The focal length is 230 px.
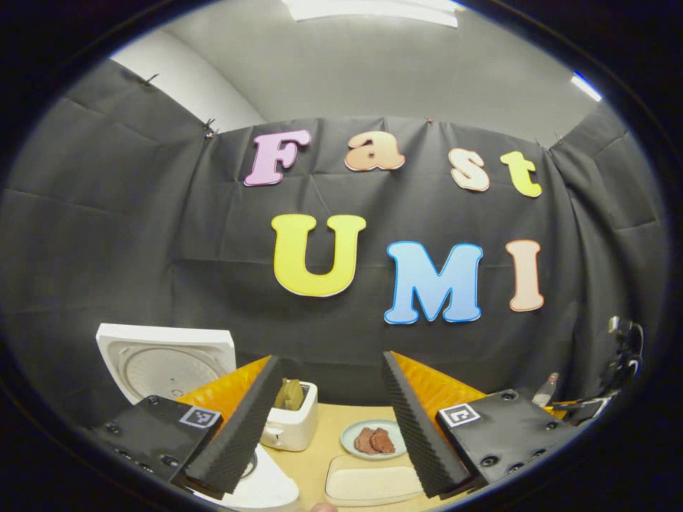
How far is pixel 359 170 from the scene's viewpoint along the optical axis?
89.2cm

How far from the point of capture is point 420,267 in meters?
0.76

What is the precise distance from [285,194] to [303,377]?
2.799 ft

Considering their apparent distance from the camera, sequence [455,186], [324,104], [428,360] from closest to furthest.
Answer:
[428,360] < [455,186] < [324,104]

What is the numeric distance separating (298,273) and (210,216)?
0.54 meters

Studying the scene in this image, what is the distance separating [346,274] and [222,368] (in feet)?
1.82

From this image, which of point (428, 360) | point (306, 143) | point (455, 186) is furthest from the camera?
point (306, 143)

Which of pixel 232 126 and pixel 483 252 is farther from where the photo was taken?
pixel 232 126

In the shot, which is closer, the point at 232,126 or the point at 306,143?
the point at 306,143

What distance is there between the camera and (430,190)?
0.82m

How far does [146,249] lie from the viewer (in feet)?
2.37

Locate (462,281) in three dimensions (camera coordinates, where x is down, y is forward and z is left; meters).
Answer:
(0.103, 0.725, -0.431)

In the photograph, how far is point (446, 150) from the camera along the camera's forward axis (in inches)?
33.29

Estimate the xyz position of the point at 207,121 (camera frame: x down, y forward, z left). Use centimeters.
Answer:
(-98.3, 101.0, 83.2)

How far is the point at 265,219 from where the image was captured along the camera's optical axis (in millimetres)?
898

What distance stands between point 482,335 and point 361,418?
552mm

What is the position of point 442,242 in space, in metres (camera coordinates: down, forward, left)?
(-0.058, 0.775, -0.369)

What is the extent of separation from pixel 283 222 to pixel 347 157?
431mm

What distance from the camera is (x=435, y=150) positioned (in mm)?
854

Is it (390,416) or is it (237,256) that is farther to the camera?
(237,256)

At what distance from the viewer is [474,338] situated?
0.68 m

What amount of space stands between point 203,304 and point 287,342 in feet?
1.39

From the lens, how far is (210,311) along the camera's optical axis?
2.702 ft
